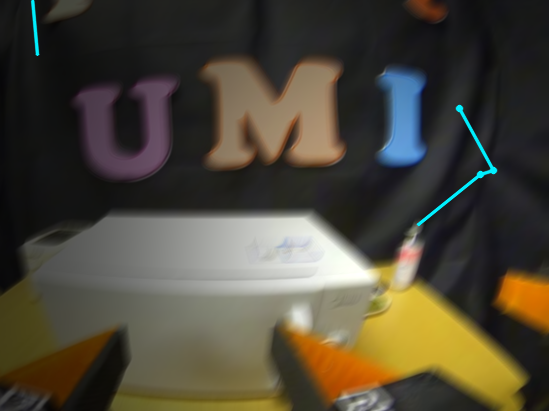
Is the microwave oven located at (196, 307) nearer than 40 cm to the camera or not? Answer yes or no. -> yes
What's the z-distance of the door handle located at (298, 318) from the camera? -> 29.0 cm
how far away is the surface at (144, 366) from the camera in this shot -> 29.0 cm
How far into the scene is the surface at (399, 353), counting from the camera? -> 48.3 cm
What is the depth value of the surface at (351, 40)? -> 67.5 cm
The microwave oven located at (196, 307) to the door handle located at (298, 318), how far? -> 10.6 cm
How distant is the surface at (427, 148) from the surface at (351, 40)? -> 39.4 cm
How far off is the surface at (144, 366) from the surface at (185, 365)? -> 5.3 cm
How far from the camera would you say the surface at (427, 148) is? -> 77.0 cm
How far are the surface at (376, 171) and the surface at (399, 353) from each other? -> 50.1 cm
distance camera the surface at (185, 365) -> 29.8 cm
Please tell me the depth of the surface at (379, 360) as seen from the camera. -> 46.2 cm
